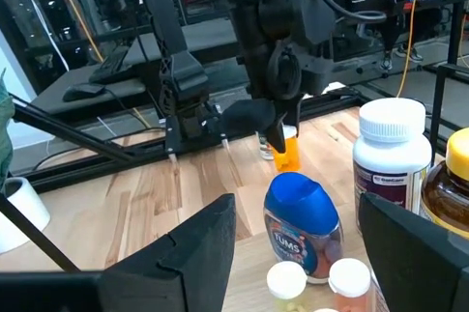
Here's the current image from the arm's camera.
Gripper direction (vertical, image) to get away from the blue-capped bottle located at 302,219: up.
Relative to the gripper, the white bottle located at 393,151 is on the right.
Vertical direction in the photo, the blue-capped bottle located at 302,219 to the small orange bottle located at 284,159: up.
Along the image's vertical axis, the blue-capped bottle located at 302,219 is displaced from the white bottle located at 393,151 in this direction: down.
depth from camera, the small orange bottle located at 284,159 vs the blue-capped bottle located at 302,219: farther
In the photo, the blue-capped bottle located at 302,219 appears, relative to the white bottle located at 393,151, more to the left.
